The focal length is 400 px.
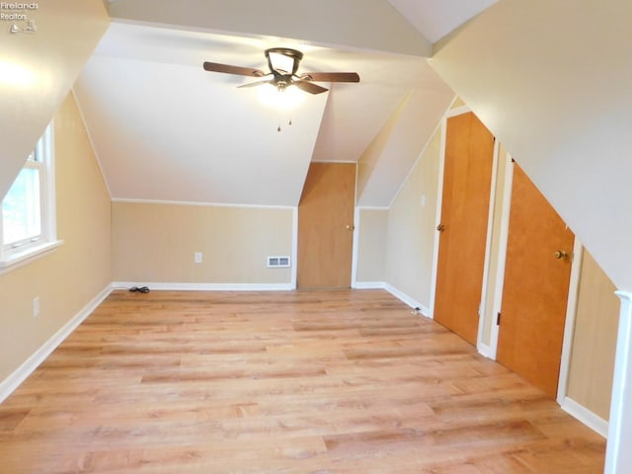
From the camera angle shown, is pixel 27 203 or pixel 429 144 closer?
pixel 27 203

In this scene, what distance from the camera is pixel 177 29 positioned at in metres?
1.73

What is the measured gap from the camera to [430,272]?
158 inches

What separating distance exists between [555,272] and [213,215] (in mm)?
3481

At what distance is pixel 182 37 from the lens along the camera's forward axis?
2258 mm

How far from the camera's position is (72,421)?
2078 millimetres

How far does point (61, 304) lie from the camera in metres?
3.08

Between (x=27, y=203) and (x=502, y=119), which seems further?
(x=27, y=203)

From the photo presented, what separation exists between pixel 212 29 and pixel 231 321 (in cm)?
261

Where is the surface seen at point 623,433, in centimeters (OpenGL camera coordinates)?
(114, -73, -147)

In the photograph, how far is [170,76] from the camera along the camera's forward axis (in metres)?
3.14

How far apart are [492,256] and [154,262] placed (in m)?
3.55

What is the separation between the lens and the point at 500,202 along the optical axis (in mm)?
2992

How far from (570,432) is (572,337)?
523mm

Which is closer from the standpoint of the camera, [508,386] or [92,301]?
[508,386]

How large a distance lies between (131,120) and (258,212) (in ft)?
5.57

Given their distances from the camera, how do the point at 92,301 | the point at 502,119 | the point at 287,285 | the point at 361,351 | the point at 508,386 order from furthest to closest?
the point at 287,285 > the point at 92,301 > the point at 361,351 > the point at 508,386 > the point at 502,119

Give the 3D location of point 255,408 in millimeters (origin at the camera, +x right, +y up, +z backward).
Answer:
(-346, -977, -2270)

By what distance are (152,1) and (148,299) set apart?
322 centimetres

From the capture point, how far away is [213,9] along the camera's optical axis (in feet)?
5.58

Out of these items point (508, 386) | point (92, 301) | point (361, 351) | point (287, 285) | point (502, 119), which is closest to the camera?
point (502, 119)

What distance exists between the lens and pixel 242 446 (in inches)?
76.3

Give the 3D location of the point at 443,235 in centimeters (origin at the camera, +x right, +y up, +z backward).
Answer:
(121, 1, -378)
